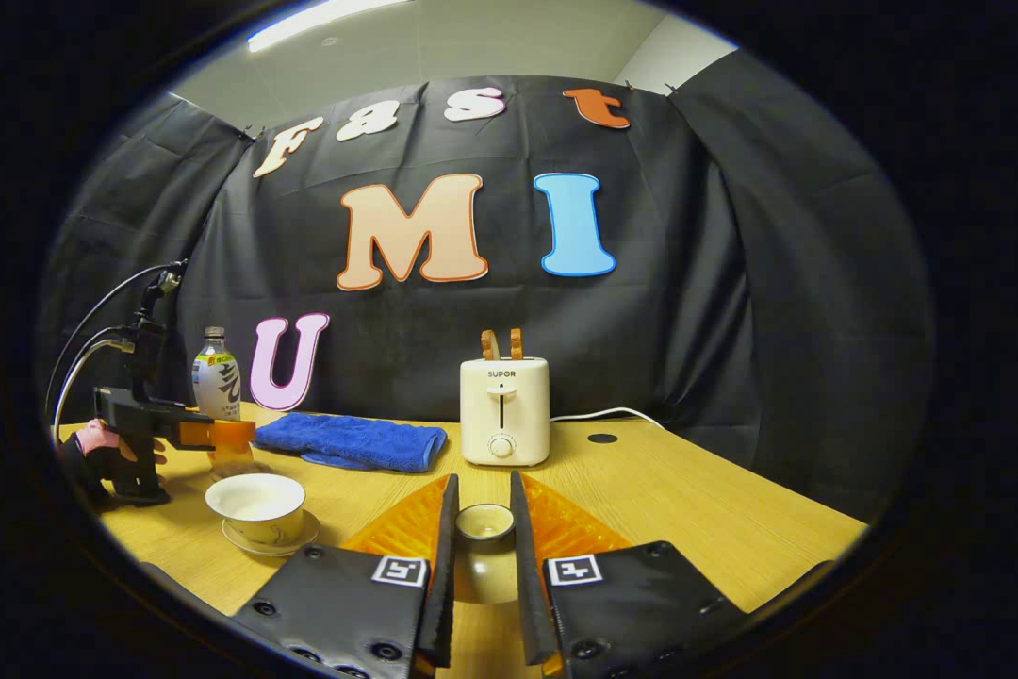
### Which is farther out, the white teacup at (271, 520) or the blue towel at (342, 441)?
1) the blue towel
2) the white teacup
1

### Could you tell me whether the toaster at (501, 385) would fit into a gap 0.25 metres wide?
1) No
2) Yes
2

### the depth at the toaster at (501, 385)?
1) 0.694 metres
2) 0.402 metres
2

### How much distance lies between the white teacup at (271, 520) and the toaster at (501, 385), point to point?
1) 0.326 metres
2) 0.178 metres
1

